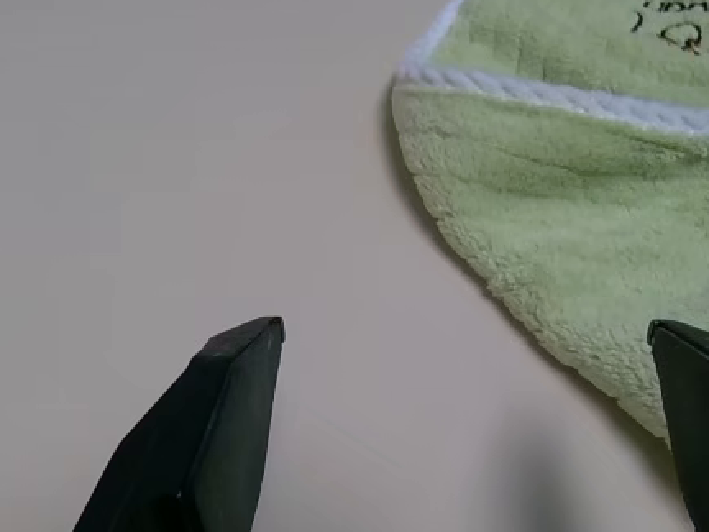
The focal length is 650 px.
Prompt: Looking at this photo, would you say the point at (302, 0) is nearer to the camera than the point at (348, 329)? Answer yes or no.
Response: no

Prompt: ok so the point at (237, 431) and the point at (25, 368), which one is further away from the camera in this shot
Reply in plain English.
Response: Seen from the camera, of the point at (237, 431) and the point at (25, 368) the further one is the point at (25, 368).

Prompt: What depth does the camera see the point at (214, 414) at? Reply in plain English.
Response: The distance between the lens and the point at (214, 414) is 88 millimeters.

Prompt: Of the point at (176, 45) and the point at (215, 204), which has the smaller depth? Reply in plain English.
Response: From the camera's viewpoint, the closer of the point at (176, 45) and the point at (215, 204) is the point at (215, 204).

